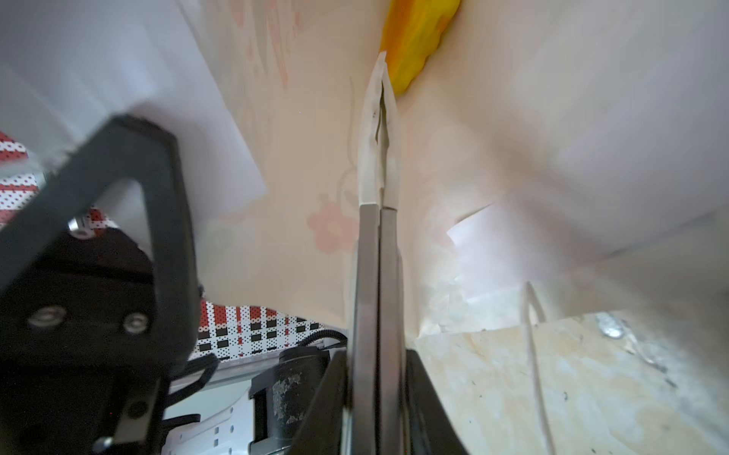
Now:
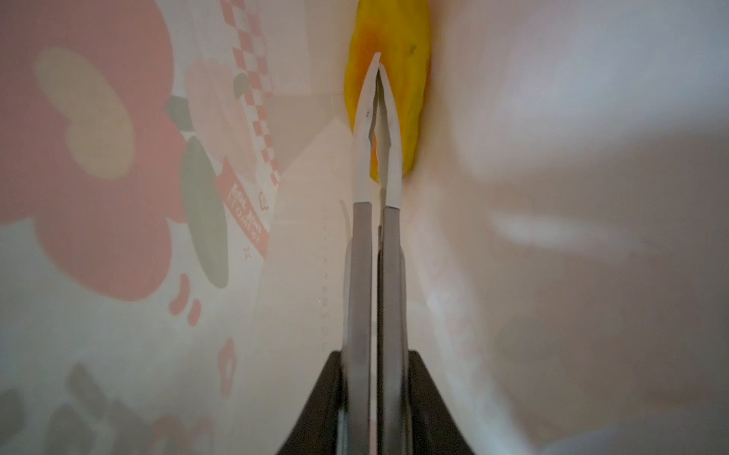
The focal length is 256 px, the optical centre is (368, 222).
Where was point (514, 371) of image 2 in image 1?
[517, 186]
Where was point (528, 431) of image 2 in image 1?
[521, 229]
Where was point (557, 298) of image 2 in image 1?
[569, 108]
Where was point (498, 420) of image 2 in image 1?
[496, 233]
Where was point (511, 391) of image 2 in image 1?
[512, 205]
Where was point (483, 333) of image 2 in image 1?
[494, 166]
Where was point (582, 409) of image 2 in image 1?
[572, 191]
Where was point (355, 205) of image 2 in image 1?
moved
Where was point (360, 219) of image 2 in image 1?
moved
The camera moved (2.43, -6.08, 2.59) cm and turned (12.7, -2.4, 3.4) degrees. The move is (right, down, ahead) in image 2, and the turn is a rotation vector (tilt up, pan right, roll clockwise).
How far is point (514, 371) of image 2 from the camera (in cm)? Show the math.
Match in image 1: (517, 186)
Lens distortion: small, but non-square pixels can throw off triangulation
Estimated depth: about 12.7 cm
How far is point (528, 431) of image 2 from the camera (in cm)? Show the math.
Match in image 1: (521, 229)
Lens distortion: small, but non-square pixels can throw off triangulation
Estimated depth: about 12.0 cm
